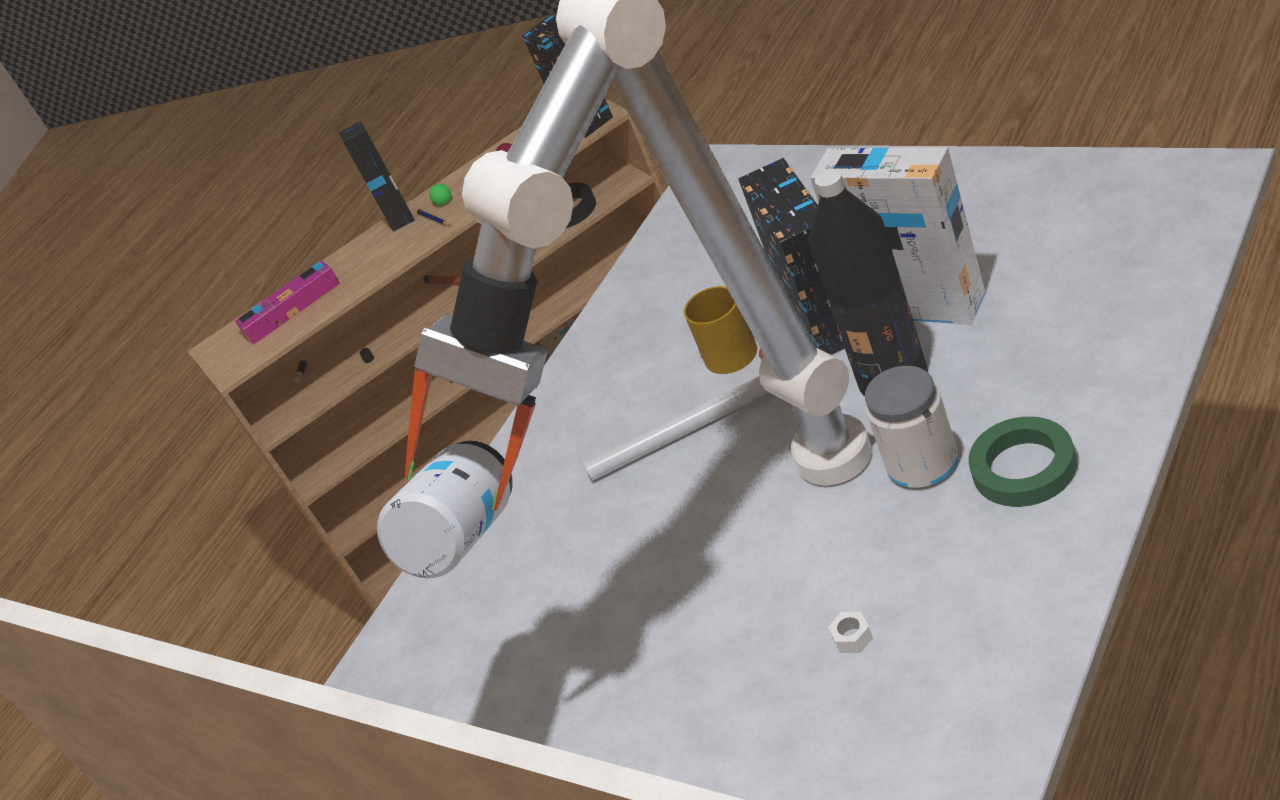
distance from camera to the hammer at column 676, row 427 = 197 centimeters
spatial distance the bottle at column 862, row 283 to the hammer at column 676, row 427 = 33 centimeters
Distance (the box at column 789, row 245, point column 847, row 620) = 48 centimeters
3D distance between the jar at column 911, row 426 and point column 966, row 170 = 61 centimeters
